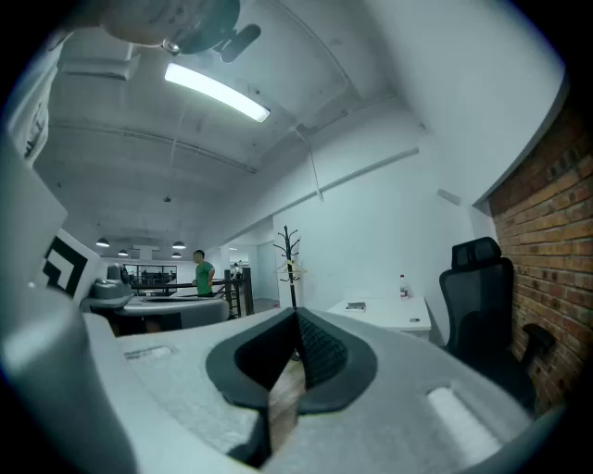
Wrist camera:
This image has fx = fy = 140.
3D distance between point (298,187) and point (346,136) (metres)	1.030
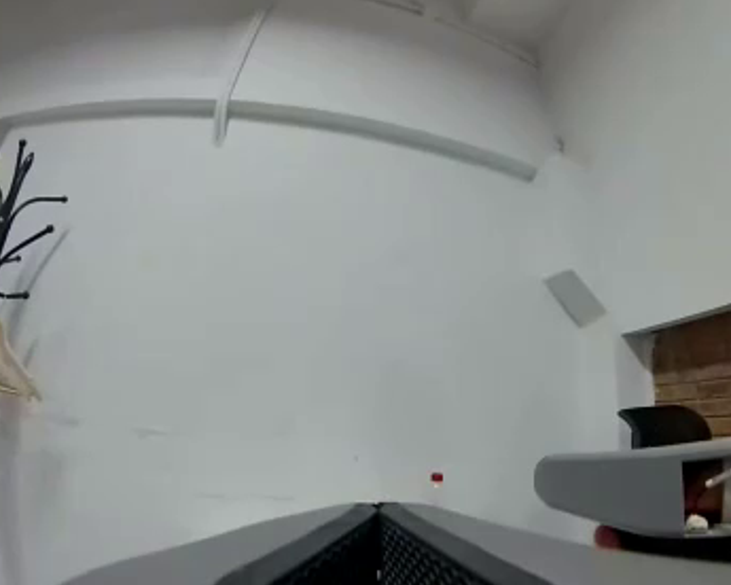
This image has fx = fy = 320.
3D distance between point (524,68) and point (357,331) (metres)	1.848
